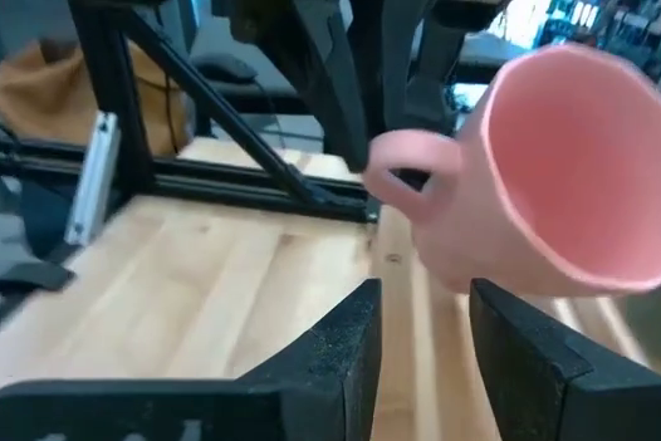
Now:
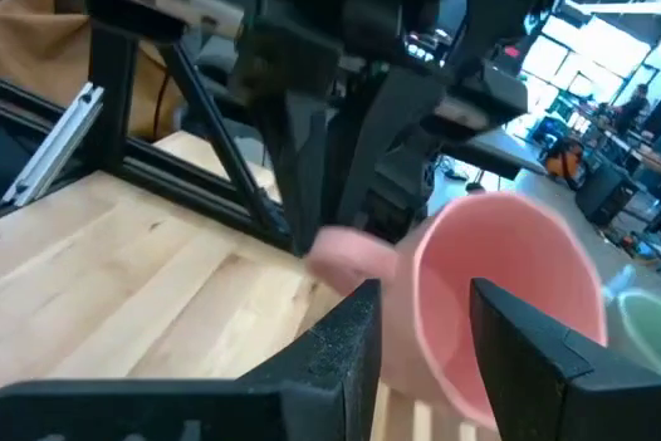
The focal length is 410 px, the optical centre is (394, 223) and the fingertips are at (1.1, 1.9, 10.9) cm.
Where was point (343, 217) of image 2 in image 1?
[391, 127]
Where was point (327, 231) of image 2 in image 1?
[379, 138]
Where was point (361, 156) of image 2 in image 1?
[389, 51]
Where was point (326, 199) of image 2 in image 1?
[368, 110]
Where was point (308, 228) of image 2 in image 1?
[358, 146]
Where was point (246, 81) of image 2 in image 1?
[249, 12]
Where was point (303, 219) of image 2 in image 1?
[349, 137]
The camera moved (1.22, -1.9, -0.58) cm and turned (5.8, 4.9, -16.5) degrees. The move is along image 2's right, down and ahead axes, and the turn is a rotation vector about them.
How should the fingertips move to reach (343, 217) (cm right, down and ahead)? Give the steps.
In image 1: (391, 127)
Lens distortion: small
With the camera's turn undone = (391, 127) rotated by (-5.8, -4.9, 16.5) degrees = (378, 167)
Disparity in y = 167 - 217 = -50 px
Pixels from centre = 167 - 223 = -56 px
Depth = (focal length * move down - pixels from centre * move ahead) / disparity = (410 * (-1.9) - (-56) * (-0.58)) / (-50) = (-779 - 32.48) / (-50) = -811.48 / (-50) = 16.2 cm
Right of the camera = (x - centre x) * depth / focal length = (343 - 394) * 16.2 / 410 = -2.0 cm
Down from the camera = (y - centre y) * depth / focal length = (217 - 223) * 16.2 / 410 = -0.2 cm
From the fingertips = (right, down, depth) - fingertips = (-2.0, -0.2, 16.2) - (1.1, 1.9, 10.9) = (-3.1, -2.1, 5.3) cm
Would the fingertips close on that exact spot? no
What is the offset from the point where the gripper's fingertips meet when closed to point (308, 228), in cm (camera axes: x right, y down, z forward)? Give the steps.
In image 1: (358, 146)
Lens distortion: small
With the camera's turn undone = (358, 146) rotated by (-5.8, -4.9, 16.5) degrees = (341, 175)
Disparity in y = 175 - 228 = -53 px
Pixels from centre = 175 - 223 = -48 px
Depth = (focal length * move down - pixels from centre * move ahead) / disparity = (410 * (-1.9) - (-48) * (-0.58)) / (-53) = (-779 - 27.84) / (-53) = -806.84 / (-53) = 15.2 cm
Right of the camera = (x - centre x) * depth / focal length = (308 - 394) * 15.2 / 410 = -3.2 cm
Down from the camera = (y - centre y) * depth / focal length = (228 - 223) * 15.2 / 410 = 0.2 cm
From the fingertips = (right, down, depth) - fingertips = (-3.2, 0.2, 15.2) - (1.1, 1.9, 10.9) = (-4.3, -1.7, 4.3) cm
Would the fingertips close on that exact spot? no
